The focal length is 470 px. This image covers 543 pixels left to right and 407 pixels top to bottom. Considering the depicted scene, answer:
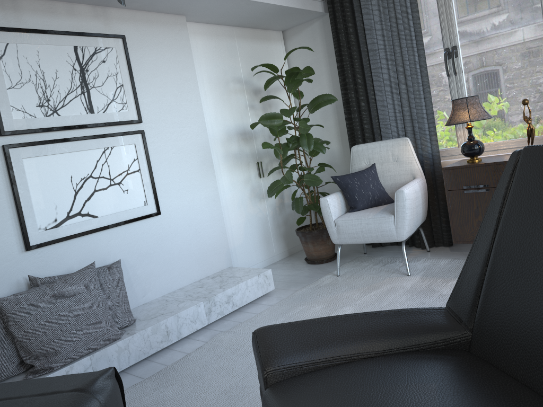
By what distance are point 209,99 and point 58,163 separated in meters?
1.27

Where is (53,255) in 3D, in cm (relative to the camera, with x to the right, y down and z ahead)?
(-111, 36, 239)

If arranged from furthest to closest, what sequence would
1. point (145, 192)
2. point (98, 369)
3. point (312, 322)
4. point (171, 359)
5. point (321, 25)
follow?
point (321, 25)
point (145, 192)
point (171, 359)
point (98, 369)
point (312, 322)

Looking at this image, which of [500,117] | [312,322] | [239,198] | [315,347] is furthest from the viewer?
[239,198]

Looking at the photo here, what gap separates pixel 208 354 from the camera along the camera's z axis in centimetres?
224

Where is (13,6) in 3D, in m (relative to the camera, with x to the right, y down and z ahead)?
(-1.28, -0.89, 2.34)

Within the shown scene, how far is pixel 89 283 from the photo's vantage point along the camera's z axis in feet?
7.38

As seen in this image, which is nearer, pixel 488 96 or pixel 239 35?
pixel 488 96

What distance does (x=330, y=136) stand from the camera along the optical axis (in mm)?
3961

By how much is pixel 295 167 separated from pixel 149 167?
1289 mm

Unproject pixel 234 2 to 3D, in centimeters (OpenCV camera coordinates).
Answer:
(-24, -119, 306)

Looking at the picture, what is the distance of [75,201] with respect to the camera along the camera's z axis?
8.13 ft

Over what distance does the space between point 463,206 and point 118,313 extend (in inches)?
80.9

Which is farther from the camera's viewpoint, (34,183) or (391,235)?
(391,235)

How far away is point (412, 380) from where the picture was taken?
104 cm

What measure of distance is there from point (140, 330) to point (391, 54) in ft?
8.00

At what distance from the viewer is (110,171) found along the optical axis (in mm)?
2640

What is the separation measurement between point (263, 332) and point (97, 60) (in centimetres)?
201

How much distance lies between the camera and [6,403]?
1.26 metres

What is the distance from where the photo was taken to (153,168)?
2.87m

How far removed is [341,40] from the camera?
3553mm

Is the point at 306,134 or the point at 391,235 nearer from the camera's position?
the point at 391,235

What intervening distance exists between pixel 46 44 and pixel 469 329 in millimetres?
2348
